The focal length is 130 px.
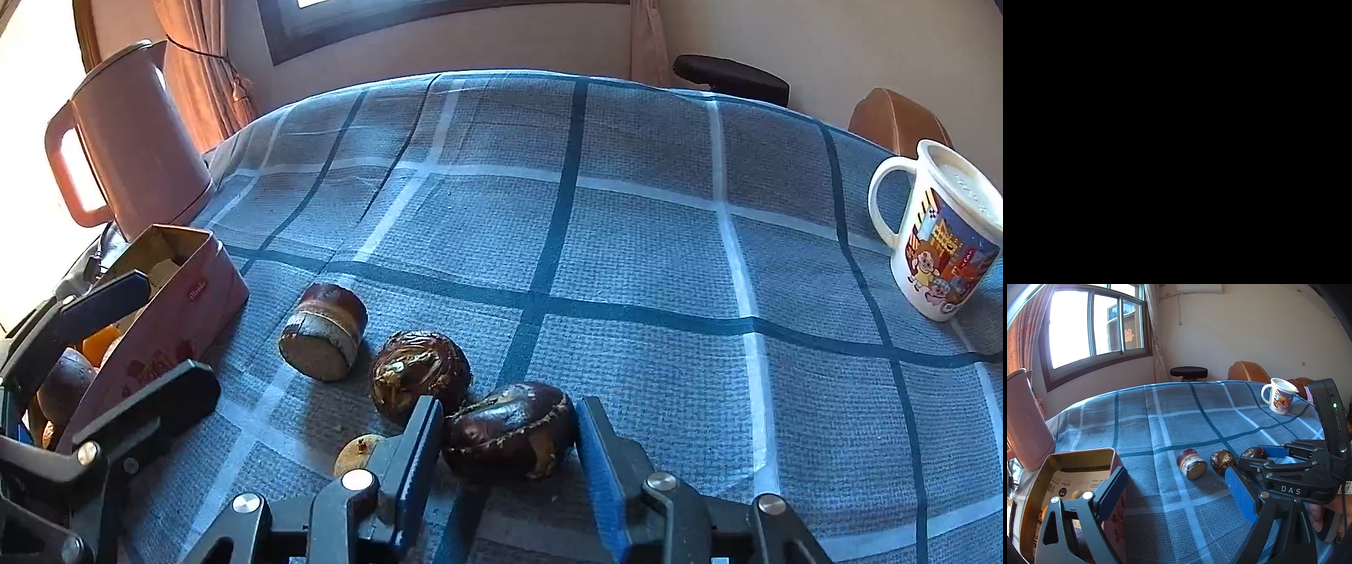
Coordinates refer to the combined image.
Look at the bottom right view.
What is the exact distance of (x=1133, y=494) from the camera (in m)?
0.155

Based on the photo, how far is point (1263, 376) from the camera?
3.283 feet

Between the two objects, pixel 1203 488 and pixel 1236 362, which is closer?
pixel 1203 488

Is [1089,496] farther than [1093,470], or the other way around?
[1093,470]

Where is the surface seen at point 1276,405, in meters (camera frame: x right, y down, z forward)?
(0.316, -0.082, 0.320)

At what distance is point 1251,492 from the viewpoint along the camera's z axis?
7.0 cm

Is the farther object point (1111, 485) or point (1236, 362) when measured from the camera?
point (1236, 362)

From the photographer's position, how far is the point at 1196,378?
6.213 ft

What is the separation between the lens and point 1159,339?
1.991 metres

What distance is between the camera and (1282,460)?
0.176m

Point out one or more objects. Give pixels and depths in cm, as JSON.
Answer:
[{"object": "stool", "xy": [1188, 372], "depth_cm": 181.3}, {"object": "tin", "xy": [1077, 477], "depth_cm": 16.6}]

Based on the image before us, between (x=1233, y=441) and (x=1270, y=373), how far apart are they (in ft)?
8.229

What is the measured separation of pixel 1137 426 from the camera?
27.3 centimetres

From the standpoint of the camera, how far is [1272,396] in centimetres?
32.1

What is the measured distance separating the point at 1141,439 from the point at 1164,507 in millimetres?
144

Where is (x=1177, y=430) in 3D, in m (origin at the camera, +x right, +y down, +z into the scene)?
(0.004, -0.001, 0.262)

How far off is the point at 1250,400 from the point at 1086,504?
0.444 meters

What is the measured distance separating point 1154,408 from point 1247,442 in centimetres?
22.1
